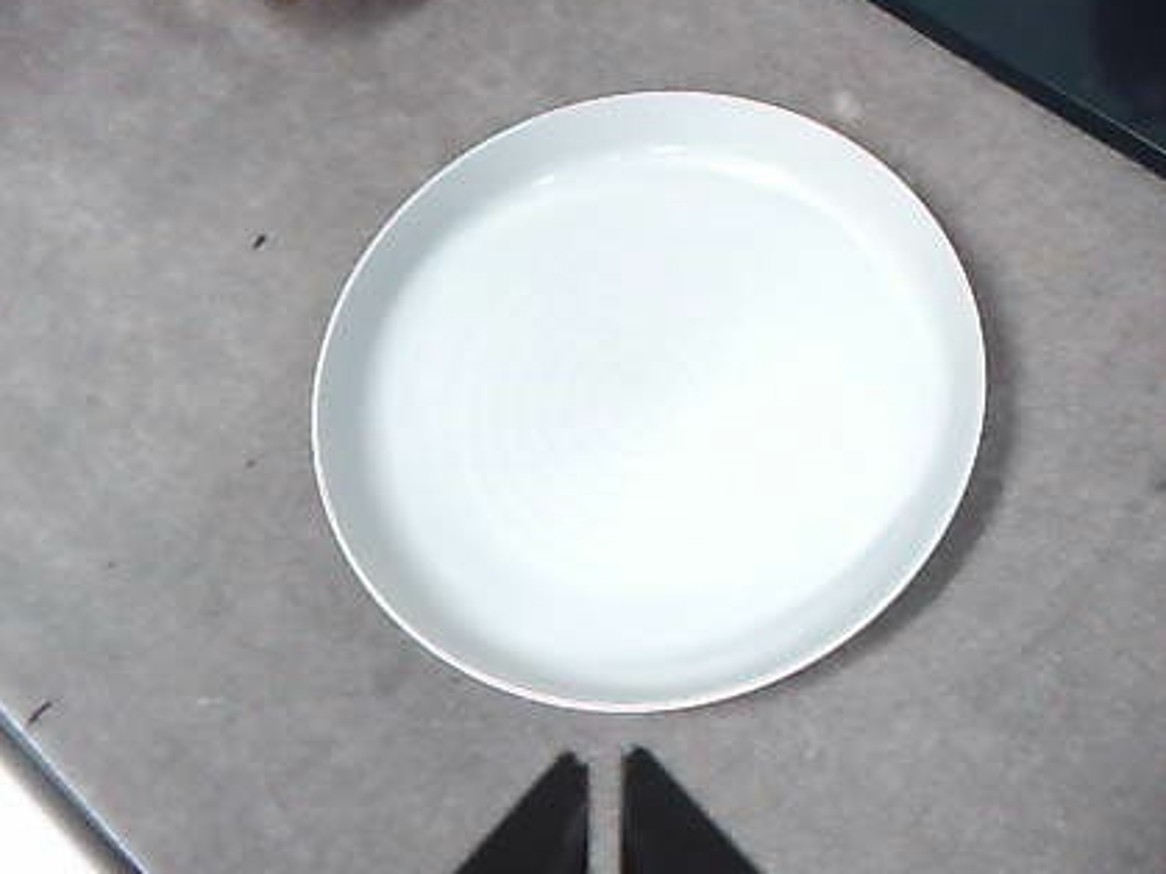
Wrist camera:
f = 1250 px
**the plate how wide
[A] 0.099 meters
[B] 0.185 meters**
B

